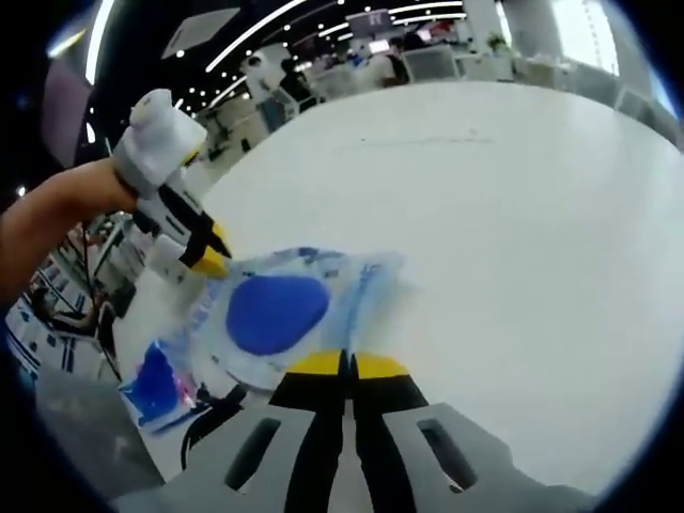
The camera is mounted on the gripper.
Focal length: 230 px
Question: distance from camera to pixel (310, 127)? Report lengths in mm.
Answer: Approx. 613 millimetres.

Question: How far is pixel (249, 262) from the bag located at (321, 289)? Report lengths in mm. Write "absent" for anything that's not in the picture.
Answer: Approx. 104 millimetres.

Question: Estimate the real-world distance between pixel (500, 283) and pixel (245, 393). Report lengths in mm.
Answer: Approx. 199 millimetres.

